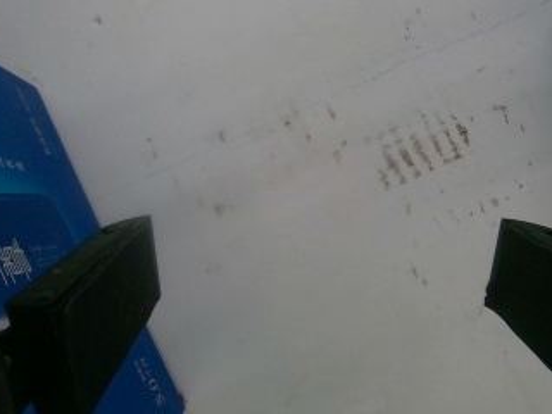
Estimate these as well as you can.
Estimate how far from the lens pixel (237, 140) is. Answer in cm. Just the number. 26.2
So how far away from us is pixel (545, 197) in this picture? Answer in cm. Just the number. 26.3
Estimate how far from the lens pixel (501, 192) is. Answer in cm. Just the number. 26.3
